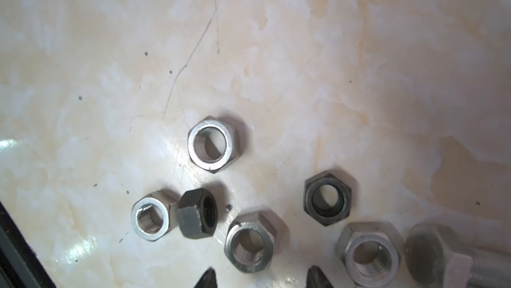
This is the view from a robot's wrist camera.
Input: Would a person carrying the silver bolt at (449, 266) over to the hex nut at (197, 210) have to move it toward the right or the left side of the photo?
A. left
B. right
Output: A.
Input: In image coordinates, must the silver bolt at (449, 266) move up or down to reach the hex nut at (197, 210)?
A. down
B. up
Output: B.
Input: Would the fingertips end up beyond the hex nut at (197, 210) if the gripper moved forward exactly 3.5 cm?
A. No
B. Yes
Output: B.
